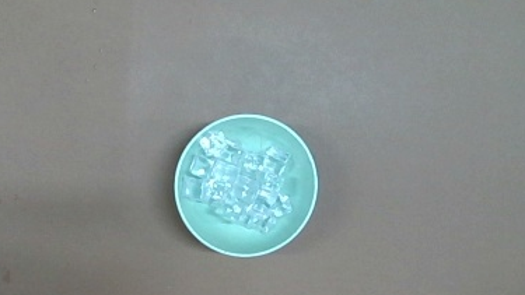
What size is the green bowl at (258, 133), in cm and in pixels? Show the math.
True size ≈ 13.7 cm
Opposite edges: (174, 185), (317, 185)
Size in pixels = 317 − 174 = 143 px
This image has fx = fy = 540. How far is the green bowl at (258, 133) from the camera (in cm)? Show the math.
Distance = focal length × true size / size in pixels = 540 × 13.7 / 143 = 51.7 cm
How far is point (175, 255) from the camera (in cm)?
56.8
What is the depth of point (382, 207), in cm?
57.0
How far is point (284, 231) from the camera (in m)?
0.533
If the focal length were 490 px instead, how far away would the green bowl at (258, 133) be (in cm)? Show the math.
Distance = focal length × true size / size in pixels = 490 × 13.7 / 143 = 46.9 cm
